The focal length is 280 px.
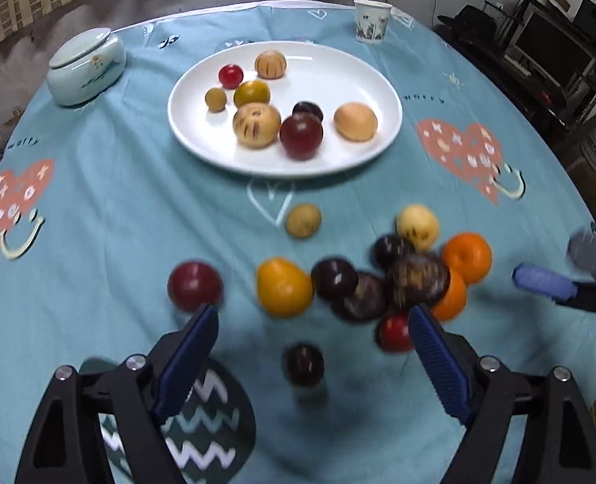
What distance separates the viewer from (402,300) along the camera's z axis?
0.170 metres

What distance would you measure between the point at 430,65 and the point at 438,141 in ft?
0.752

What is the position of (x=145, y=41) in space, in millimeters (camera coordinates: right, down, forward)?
(-294, -369, 367)

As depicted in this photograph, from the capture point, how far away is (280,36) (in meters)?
0.385

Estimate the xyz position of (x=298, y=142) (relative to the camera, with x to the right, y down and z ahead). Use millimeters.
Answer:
(0, -84, 226)

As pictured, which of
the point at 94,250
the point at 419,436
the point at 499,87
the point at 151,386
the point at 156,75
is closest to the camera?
the point at 151,386

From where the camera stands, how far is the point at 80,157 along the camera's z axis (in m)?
0.234

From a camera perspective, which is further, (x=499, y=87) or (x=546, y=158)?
(x=499, y=87)

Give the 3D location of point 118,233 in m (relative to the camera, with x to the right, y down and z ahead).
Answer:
(-0.153, -0.006, 0.205)

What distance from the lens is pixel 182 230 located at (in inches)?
8.41

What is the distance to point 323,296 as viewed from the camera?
0.175 m

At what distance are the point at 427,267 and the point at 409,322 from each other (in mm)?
69

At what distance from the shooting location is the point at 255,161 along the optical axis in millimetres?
247

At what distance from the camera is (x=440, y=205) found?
25.4 centimetres

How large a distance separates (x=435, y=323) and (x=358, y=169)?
0.194 meters

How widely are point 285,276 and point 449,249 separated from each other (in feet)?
0.445

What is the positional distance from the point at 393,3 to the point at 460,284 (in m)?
1.284

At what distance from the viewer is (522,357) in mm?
186

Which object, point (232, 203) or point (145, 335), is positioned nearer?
point (145, 335)

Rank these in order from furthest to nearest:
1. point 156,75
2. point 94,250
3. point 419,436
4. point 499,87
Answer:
point 499,87 > point 156,75 > point 94,250 > point 419,436

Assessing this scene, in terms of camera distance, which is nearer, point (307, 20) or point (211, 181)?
point (211, 181)

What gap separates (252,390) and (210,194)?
0.161m

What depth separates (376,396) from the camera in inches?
6.76
